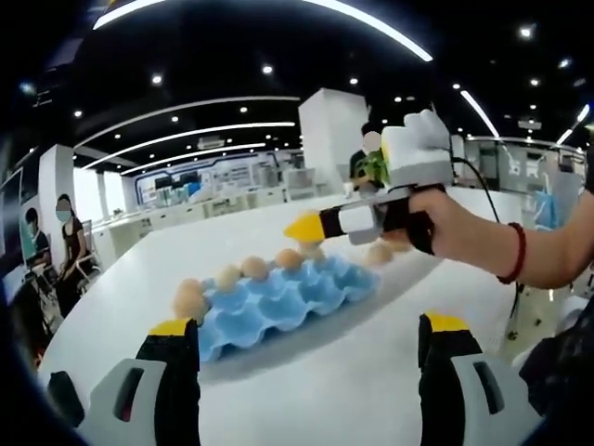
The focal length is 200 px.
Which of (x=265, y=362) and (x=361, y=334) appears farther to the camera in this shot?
(x=361, y=334)

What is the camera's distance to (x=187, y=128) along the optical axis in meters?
4.28

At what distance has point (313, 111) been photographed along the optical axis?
360.6 cm

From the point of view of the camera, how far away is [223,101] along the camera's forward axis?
10.610 feet

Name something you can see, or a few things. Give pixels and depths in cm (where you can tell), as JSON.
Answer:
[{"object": "blue egg tray", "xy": [288, 302], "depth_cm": 20.9}, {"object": "white table", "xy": [371, 390], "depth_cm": 11.3}, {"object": "red band", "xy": [522, 250]}]

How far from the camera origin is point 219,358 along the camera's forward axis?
0.523ft

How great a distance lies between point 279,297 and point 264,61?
11.512ft

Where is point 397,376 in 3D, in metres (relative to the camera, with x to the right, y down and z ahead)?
(0.080, 0.129, 0.120)

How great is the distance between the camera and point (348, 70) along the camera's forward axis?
271.4cm

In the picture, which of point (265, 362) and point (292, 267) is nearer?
point (265, 362)

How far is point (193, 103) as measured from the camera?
2.95m

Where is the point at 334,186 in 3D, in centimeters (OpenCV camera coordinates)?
(55.1, -76.4, 363.4)

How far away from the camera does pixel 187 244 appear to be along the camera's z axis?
576 mm

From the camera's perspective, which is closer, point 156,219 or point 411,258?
point 411,258

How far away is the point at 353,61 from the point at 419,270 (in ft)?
12.01

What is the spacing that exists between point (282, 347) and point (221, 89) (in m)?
4.14

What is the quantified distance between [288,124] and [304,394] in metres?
6.43

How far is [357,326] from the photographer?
19.6cm
